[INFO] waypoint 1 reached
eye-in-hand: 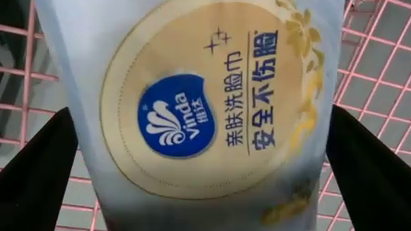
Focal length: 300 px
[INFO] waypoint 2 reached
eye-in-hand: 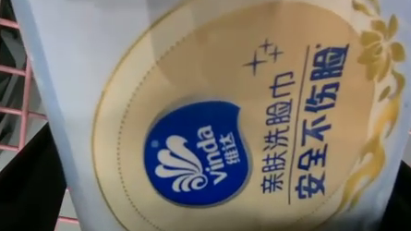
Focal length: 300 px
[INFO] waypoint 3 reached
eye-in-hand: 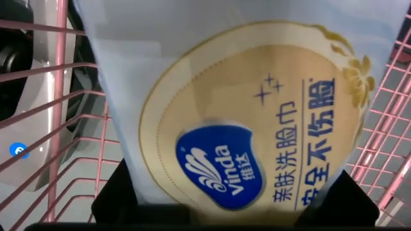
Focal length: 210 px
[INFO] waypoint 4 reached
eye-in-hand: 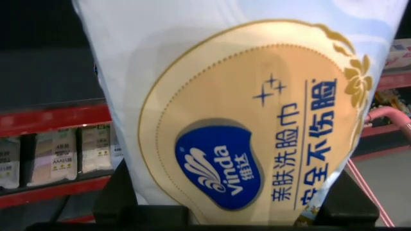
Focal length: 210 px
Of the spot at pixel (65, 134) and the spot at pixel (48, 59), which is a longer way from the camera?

spot at pixel (65, 134)

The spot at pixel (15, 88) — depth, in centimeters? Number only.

35.0

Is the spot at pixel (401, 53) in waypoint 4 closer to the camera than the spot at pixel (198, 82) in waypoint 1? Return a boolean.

False

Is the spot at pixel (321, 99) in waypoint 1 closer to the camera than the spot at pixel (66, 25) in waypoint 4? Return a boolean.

True

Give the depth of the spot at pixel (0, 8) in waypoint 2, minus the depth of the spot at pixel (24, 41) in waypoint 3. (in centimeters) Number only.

-8.7

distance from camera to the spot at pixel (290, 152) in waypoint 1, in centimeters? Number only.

8.7

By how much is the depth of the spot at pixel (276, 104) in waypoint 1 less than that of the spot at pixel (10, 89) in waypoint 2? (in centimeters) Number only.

46.4

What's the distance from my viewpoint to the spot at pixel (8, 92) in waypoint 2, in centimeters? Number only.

54.6

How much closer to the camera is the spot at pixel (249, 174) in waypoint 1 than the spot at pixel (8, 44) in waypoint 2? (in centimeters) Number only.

41.9

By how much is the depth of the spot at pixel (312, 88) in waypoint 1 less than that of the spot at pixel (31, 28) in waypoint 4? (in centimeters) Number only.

33.8

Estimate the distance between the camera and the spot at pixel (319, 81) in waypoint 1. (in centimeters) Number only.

8.4

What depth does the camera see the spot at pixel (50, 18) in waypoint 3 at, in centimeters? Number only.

49.2

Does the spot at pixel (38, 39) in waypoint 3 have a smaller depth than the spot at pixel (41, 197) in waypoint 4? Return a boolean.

True

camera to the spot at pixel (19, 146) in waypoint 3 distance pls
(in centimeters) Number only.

55.9

